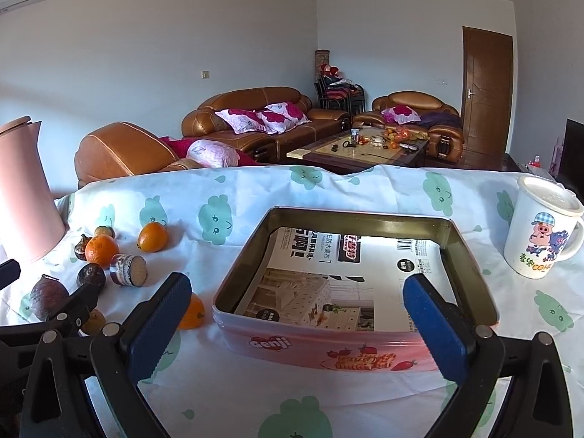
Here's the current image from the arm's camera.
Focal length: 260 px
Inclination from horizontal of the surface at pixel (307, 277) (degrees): 0
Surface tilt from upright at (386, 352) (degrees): 4
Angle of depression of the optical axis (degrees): 31
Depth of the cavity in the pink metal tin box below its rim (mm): 44
